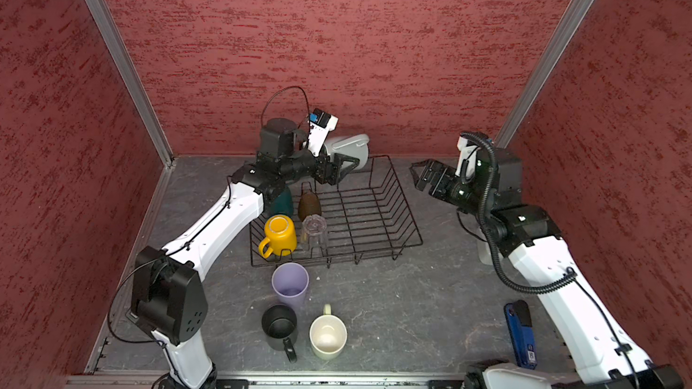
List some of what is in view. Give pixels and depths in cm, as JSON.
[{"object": "cream mug", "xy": [328, 334], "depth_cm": 82.7}, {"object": "lilac plastic cup", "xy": [290, 280], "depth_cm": 83.2}, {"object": "black mug", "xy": [279, 323], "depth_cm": 84.2}]
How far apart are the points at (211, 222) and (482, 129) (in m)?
1.029
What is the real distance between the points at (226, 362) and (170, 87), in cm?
80.4
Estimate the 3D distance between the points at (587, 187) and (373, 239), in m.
0.555
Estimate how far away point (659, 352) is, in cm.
66.4
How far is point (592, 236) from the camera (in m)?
0.831
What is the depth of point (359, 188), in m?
1.152
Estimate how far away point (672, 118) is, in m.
0.650
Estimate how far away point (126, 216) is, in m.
1.013
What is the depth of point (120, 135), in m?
0.985
